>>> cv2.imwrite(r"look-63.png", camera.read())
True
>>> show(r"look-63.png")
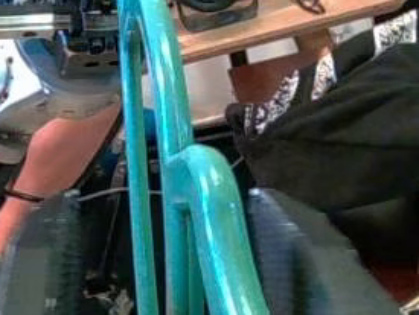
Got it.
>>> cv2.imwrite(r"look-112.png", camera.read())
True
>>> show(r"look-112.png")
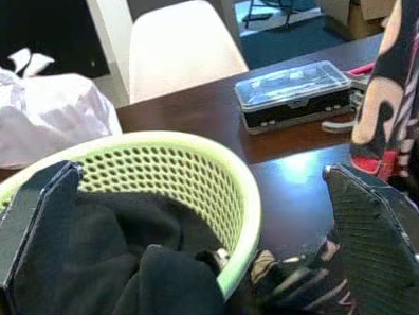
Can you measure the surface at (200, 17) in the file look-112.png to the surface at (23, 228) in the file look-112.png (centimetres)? 126
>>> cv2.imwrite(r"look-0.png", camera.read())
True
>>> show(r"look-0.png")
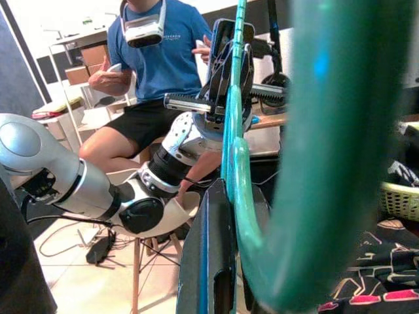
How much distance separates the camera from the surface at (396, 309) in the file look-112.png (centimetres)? 8
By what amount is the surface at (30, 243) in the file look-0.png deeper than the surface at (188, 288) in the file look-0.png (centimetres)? 18
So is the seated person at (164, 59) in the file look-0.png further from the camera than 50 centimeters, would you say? Yes
